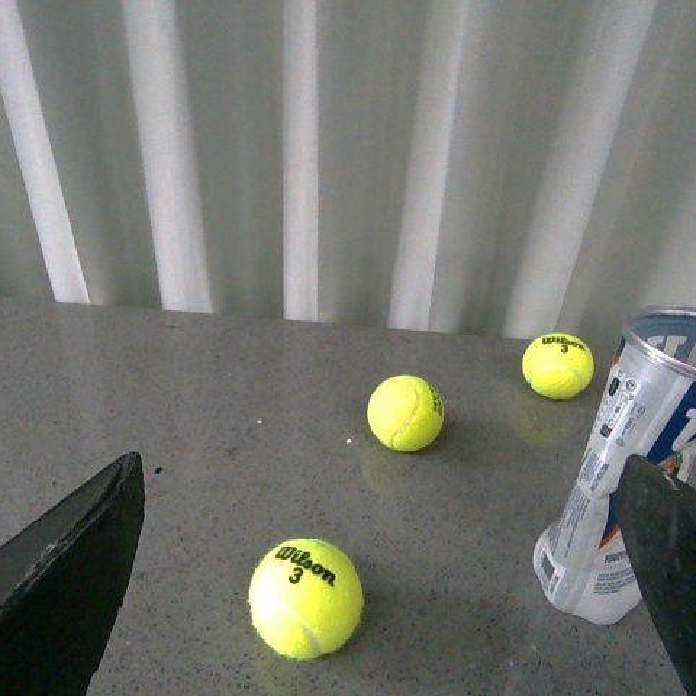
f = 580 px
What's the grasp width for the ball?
6.9 centimeters.
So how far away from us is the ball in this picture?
32.5 centimeters.
